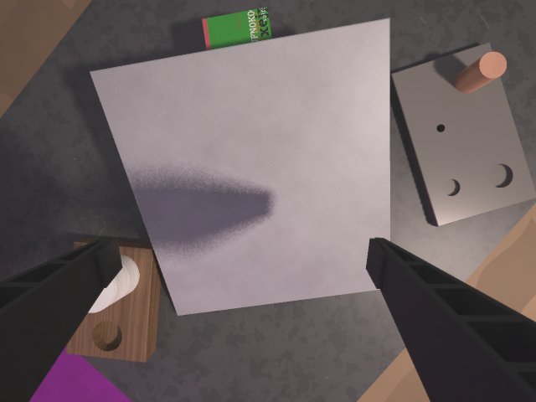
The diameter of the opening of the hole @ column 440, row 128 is 6 mm.
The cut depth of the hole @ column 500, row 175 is 4 mm.
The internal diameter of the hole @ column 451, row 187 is 12 mm.
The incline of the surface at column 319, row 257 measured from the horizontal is 23 deg.
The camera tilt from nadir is 3 deg.
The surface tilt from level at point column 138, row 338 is 0 deg.
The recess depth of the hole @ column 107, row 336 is 8 mm.
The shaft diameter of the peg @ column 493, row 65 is 16 mm.
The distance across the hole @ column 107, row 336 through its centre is 22 mm.
